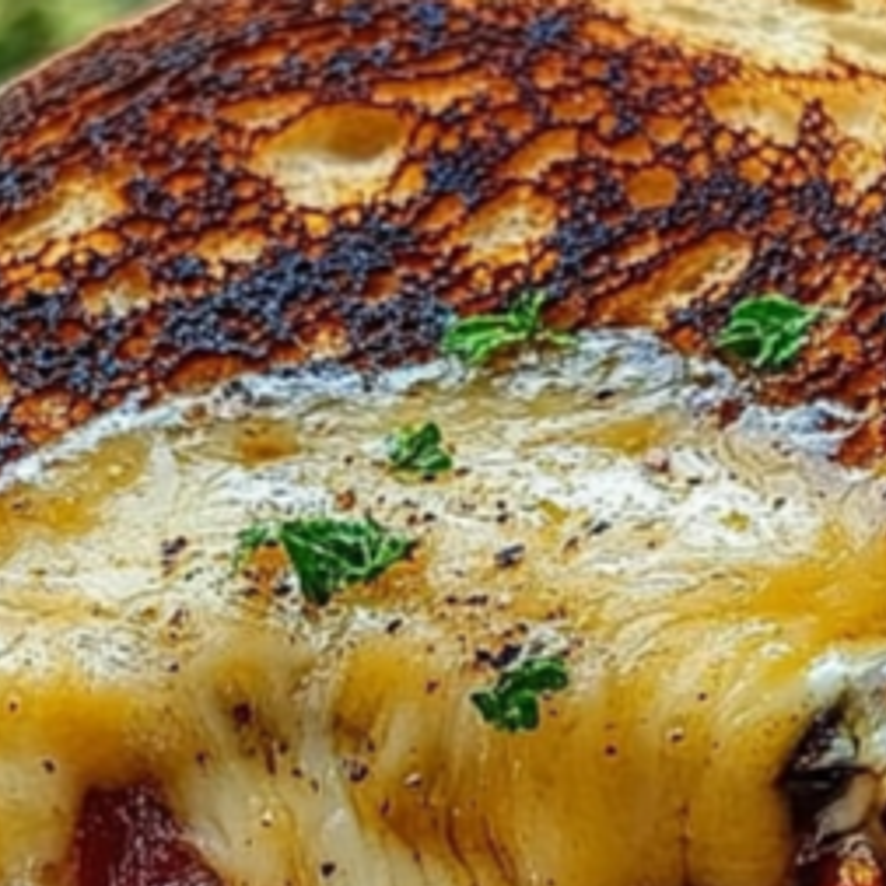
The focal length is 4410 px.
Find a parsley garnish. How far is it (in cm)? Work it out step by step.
Position in the image: (327, 551)
Edge pixels: (236, 548), (407, 555)
Size in pixels = √((407 - 236)² + (555 - 548)²) = 171 px
True size ≈ 1.2 cm
Depth = focal length × true size / size in pixels = 4410 × 1.2 / 171 = 30.9 cm
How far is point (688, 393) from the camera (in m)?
0.344
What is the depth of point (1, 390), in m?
0.355
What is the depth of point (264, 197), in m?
0.377
